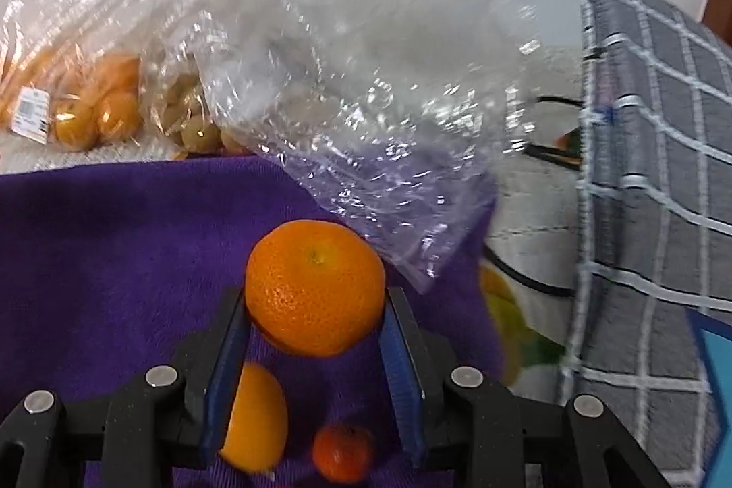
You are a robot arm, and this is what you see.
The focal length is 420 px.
Input: How wide must the gripper open to fit around the large orange? Round it.
Output: ~4cm
Input: What's the camera depth reading for the purple cloth? Round it.
Output: ~19cm
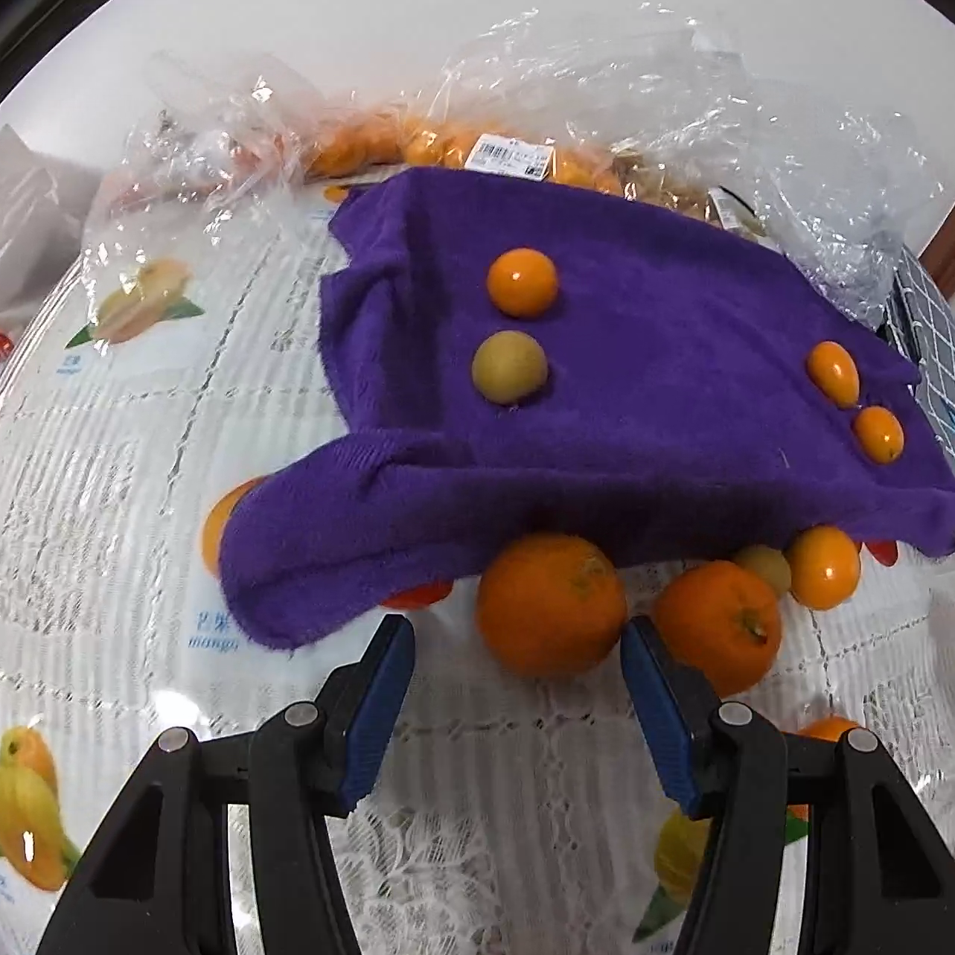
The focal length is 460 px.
Input: How wide must the gripper open to fit around the yellow-green fruit? Round it.
Output: ~3cm
Input: What's the camera depth reading for the yellow-green fruit? Round it.
Output: ~15cm
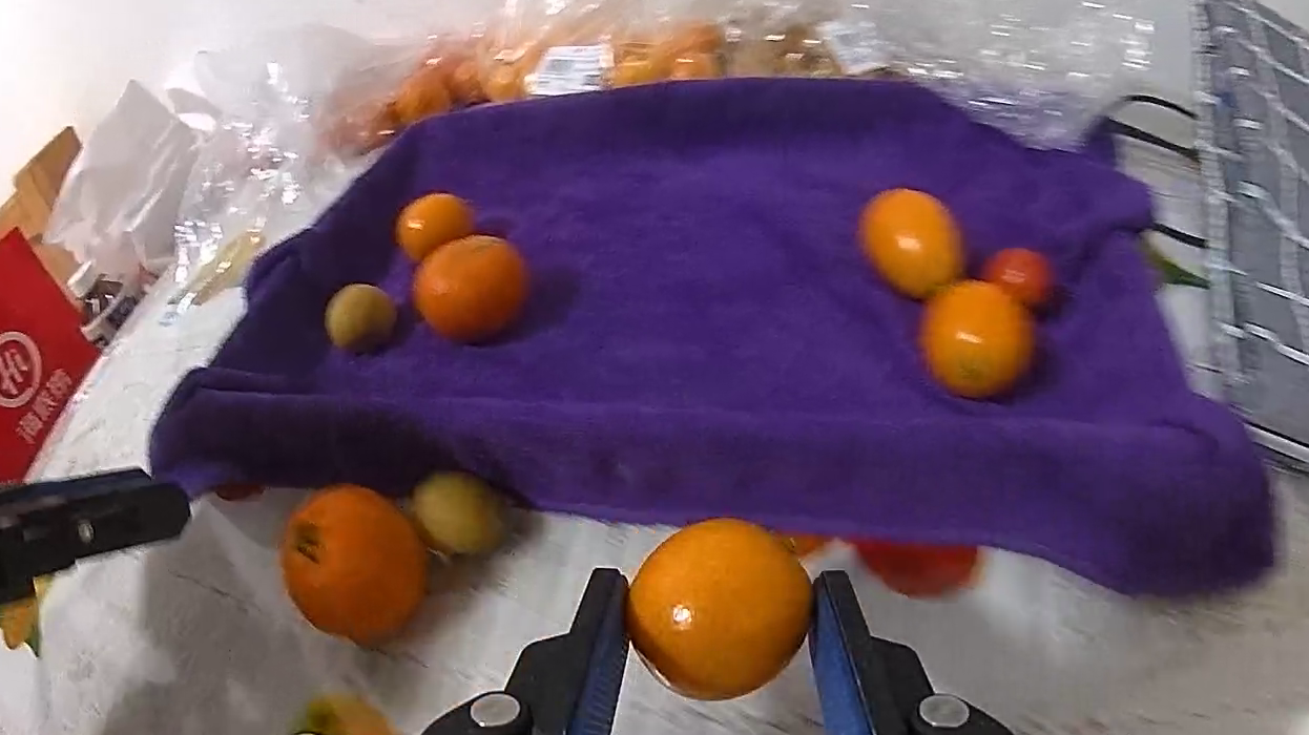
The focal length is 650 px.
Input: How wide must the gripper open to fit around the small orange fruit seen at x=720, y=609? Round it.
Output: ~3cm
Input: What's the camera depth reading for the purple towel? Round it.
Output: ~21cm
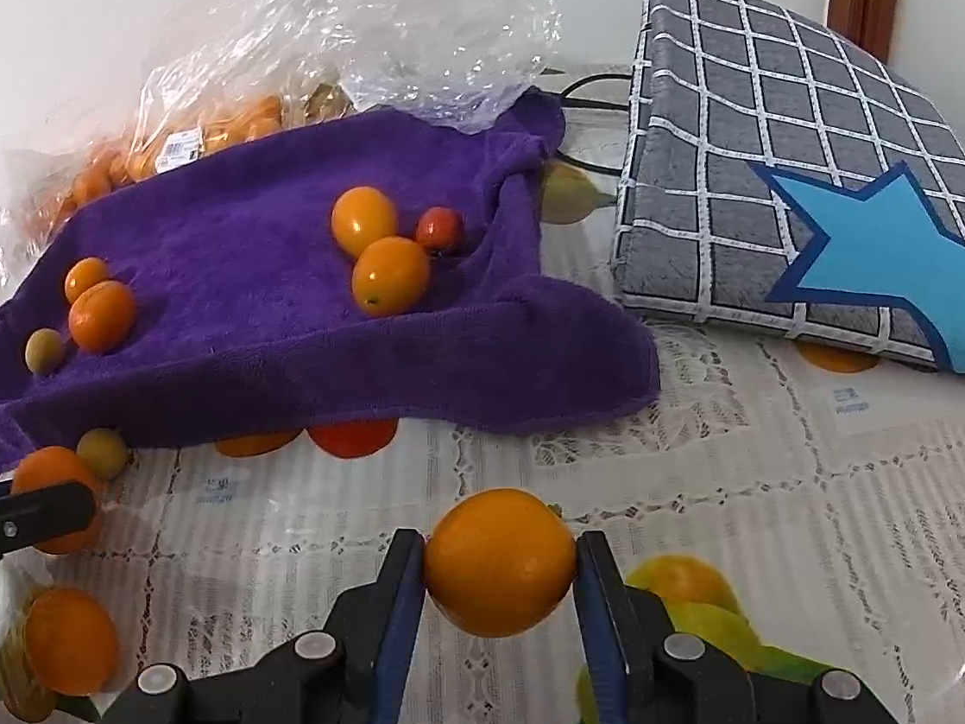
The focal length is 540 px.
Input: How wide must the gripper open to fit around the smaller orange? Round it.
Output: ~3cm
Input: What's the camera depth reading for the fruit-print tablecloth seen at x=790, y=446? Round it.
Output: ~17cm
